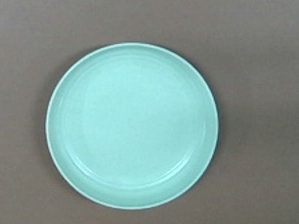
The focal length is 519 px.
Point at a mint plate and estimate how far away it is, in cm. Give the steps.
Pixel: (131, 125)
Endpoints: (45, 126), (219, 126)
Size in the image = 219 − 45 = 174 px
Real size ≈ 20.2 cm
Depth = focal length × real size / size in the image = 519 × 20.2 / 174 = 60.3 cm
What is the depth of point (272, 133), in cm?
62.4
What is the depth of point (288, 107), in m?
0.619
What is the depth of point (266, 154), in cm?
62.7
